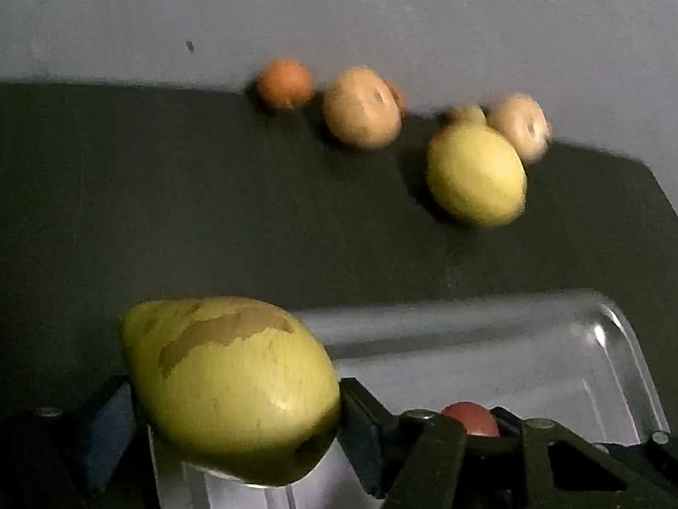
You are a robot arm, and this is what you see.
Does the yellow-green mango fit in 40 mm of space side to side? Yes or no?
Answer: No.
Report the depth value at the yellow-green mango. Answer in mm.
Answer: Roughly 128 mm.
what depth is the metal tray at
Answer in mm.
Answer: Roughly 292 mm.
